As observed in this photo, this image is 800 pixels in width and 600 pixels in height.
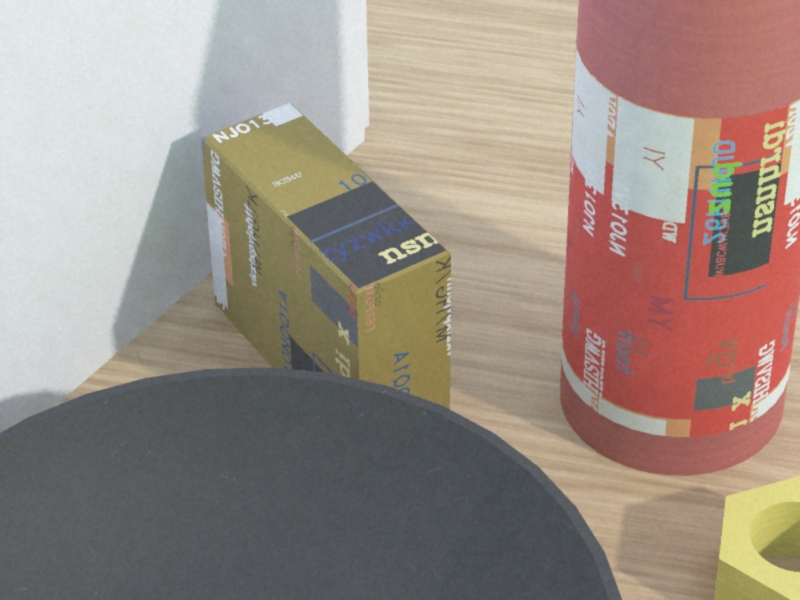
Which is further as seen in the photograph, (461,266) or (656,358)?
(461,266)

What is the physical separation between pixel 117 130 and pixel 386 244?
83 millimetres

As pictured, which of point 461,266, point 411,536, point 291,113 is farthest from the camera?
point 461,266

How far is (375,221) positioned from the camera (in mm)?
610

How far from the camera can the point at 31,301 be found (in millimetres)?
621

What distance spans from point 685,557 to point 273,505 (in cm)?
11.0

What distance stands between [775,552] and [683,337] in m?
0.06

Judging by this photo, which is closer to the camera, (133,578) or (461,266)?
(133,578)

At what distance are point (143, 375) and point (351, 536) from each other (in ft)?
0.33

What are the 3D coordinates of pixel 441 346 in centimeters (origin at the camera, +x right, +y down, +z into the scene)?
(1.1, 1.3, 62.1)

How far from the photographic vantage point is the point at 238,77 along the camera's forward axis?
2.185 ft

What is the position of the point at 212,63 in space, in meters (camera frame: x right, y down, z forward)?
(-0.054, -0.068, 0.652)

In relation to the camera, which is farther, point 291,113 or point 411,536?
point 291,113

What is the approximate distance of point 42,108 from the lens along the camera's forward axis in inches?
23.34

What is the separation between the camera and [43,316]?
0.63 metres

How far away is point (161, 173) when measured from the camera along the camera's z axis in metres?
0.65

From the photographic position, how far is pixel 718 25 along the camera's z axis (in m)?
0.53

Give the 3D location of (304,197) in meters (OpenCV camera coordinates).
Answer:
(-0.026, -0.028, 0.618)

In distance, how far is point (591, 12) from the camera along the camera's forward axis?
551mm

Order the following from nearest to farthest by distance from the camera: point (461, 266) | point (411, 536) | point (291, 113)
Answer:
point (411, 536) → point (291, 113) → point (461, 266)

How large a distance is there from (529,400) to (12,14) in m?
0.19

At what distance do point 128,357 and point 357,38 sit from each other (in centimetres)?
12.9

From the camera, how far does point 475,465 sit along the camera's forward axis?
0.58 m
